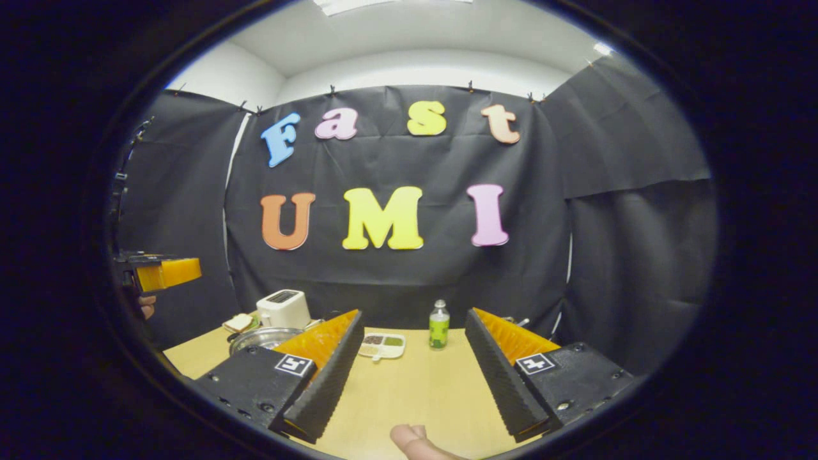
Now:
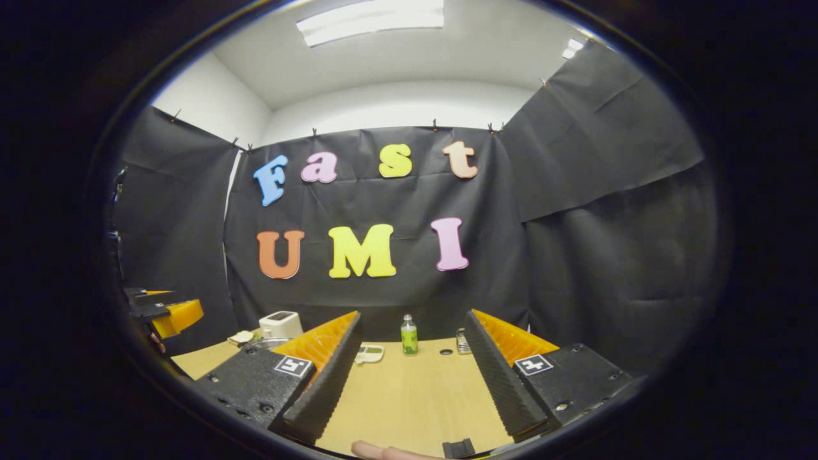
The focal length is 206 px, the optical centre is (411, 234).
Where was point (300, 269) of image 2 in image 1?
[308, 239]
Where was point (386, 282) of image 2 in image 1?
[411, 256]
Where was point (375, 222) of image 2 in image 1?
[401, 184]
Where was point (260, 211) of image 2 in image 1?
[266, 174]
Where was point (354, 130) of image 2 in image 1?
[378, 86]
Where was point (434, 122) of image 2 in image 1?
[470, 84]
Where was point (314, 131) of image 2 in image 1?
[332, 88]
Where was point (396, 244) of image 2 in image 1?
[425, 211]
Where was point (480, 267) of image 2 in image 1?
[518, 245]
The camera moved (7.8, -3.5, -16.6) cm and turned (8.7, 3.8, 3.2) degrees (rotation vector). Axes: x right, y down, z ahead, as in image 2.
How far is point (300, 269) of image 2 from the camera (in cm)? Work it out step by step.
In image 1: (308, 239)
Lens distortion: too large to triangulate
Depth ≈ 99.3 cm
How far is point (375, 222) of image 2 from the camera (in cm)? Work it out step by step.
In image 1: (401, 184)
Lens distortion: too large to triangulate
Depth ≈ 110.3 cm
